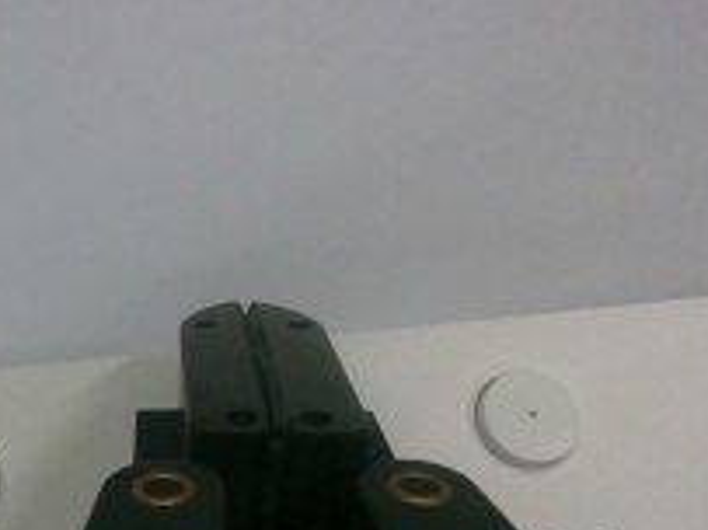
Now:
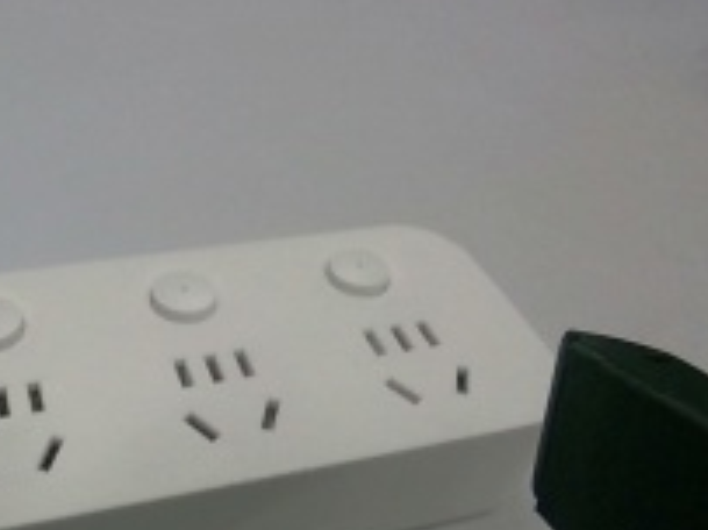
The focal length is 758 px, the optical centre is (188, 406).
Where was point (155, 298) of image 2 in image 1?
[485, 428]
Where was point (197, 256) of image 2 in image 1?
[544, 327]
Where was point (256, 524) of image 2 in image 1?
out of view
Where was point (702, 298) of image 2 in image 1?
out of view
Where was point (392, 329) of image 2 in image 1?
out of view
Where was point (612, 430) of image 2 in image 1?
on the gripper
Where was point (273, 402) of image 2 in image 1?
out of view
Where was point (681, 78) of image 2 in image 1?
out of view
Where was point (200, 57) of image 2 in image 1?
out of view
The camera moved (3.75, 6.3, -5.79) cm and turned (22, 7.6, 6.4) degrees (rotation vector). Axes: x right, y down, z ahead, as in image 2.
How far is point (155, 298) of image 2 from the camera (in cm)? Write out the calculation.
In image 1: (485, 428)
Lens distortion: small
Without the rotation = (485, 428) rotated by (-22, -7.6, -6.4) degrees = (409, 699)
Shift in y = 699 − 298 = 401 px
Pixels from centre = 699 − 406 = 293 px
Depth = (focal length × move down − pixels from centre × move ahead) / shift = (758 × 6.3 − 293 × (-5.79)) / 401 = (4775.4 − (-1696.47)) / 401 = 6471.87 / 401 = 16.1 cm
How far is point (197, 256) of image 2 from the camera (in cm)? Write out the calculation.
In image 1: (544, 327)
Lens distortion: small
Without the rotation = (544, 327) rotated by (-22, -7.6, -6.4) degrees = (440, 587)
Shift in y = 587 − 256 = 331 px
Pixels from centre = 587 − 406 = 181 px
Depth = (focal length × move down − pixels from centre × move ahead) / shift = (758 × 6.3 − 181 × (-5.79)) / 331 = (4775.4 − (-1047.99)) / 331 = 5823.39 / 331 = 17.6 cm
